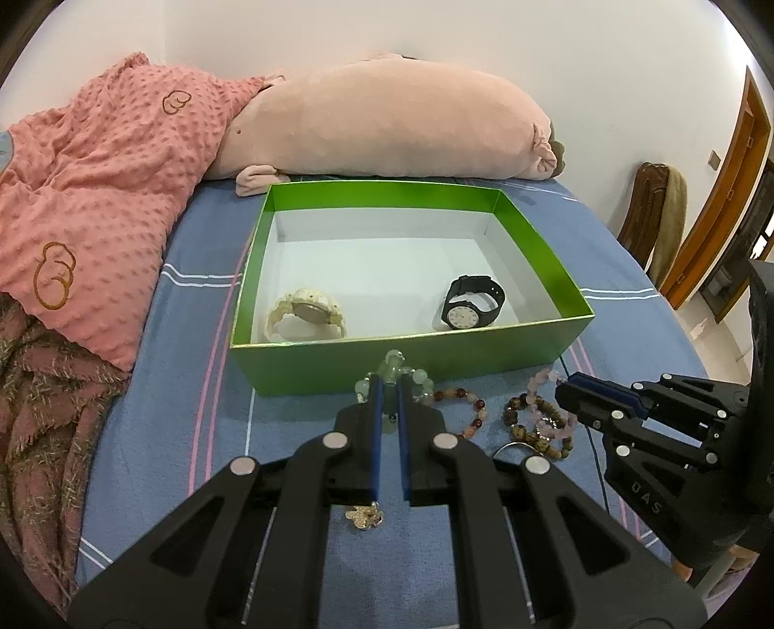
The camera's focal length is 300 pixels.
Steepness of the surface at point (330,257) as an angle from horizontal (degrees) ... 1
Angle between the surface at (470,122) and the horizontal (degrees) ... 60
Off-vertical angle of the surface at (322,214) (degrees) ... 4
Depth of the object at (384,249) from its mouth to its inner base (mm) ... 70
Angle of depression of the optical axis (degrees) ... 50
